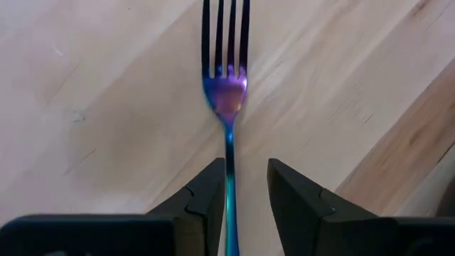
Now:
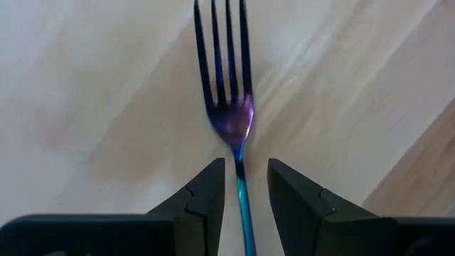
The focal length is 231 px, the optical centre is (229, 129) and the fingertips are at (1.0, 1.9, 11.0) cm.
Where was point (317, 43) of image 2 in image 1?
[307, 34]
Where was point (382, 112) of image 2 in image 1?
[359, 104]
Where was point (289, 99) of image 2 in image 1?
[279, 82]
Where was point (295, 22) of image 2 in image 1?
[289, 14]
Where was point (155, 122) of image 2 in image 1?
[152, 89]
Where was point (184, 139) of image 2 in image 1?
[178, 108]
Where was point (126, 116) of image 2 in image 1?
[124, 79]
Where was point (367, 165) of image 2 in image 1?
[342, 153]
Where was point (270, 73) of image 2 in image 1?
[264, 57]
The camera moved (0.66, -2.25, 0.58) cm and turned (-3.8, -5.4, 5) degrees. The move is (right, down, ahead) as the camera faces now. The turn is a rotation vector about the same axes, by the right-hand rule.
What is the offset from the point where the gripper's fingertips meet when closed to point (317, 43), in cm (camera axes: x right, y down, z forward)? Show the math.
Same point in image 1: (307, 34)
Lens distortion: small
With the camera's turn undone = (307, 34) rotated by (3.8, 5.4, -5) degrees = (325, 4)
Shift in y = 4 - 43 = -39 px
Pixels from centre = 4 - 129 = -125 px
Depth = (focal length * move down - pixels from centre * move ahead) / shift = (231 * (-2.25) - (-125) * 0.58) / (-39) = (-519.75 - (-72.5)) / (-39) = -447.25 / (-39) = 11.5 cm
Right of the camera = (x - centre x) * depth / focal length = (317 - 229) * 11.5 / 231 = 4.4 cm
Down from the camera = (y - centre y) * depth / focal length = (43 - 129) * 11.5 / 231 = -4.3 cm
Offset = (right, down, depth) - fingertips = (4.4, -4.3, 11.5) - (1.0, 1.9, 11.0) = (3.4, -6.2, 0.5) cm
Between the fingers? no
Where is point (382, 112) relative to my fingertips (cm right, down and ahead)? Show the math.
Same point in image 1: (359, 104)
Lens distortion: small
With the camera's turn undone = (359, 104) rotated by (3.8, 5.4, -5) degrees = (387, 73)
Shift in y = 73 - 112 = -39 px
Pixels from centre = 73 - 129 = -56 px
Depth = (focal length * move down - pixels from centre * move ahead) / shift = (231 * (-2.25) - (-56) * 0.58) / (-39) = (-519.75 - (-32.48)) / (-39) = -487.27 / (-39) = 12.5 cm
Right of the camera = (x - centre x) * depth / focal length = (382 - 229) * 12.5 / 231 = 8.3 cm
Down from the camera = (y - centre y) * depth / focal length = (112 - 129) * 12.5 / 231 = -0.9 cm
Offset = (right, down, depth) - fingertips = (8.3, -0.9, 12.5) - (1.0, 1.9, 11.0) = (7.3, -2.8, 1.5) cm
Between the fingers? no
